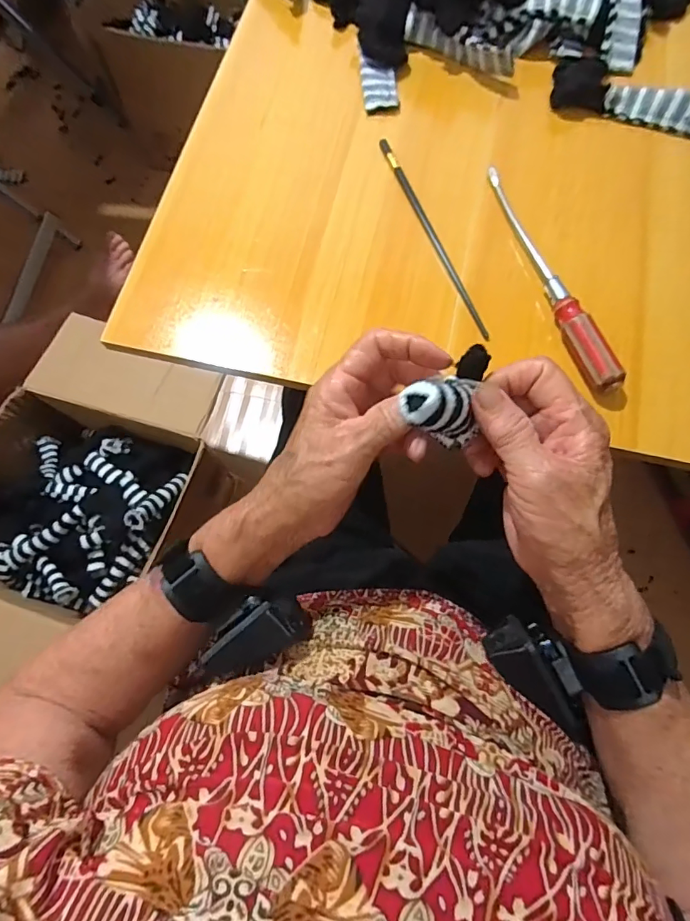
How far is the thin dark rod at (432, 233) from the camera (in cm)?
44.7
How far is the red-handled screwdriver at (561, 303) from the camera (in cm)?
41.8
